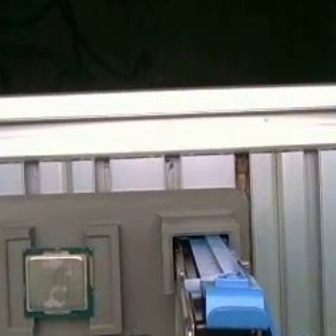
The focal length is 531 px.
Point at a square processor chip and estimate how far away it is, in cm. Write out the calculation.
Location: (58, 282)
Opposite edges: (24, 282), (91, 282)
Size in pixels = 91 - 24 = 67 px
Physical size ≈ 3.5 cm
Distance = focal length · physical size / size in pixels = 531 · 3.5 / 67 = 27.7 cm
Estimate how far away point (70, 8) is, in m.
1.115
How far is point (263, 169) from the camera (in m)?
0.303
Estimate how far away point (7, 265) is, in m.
0.281
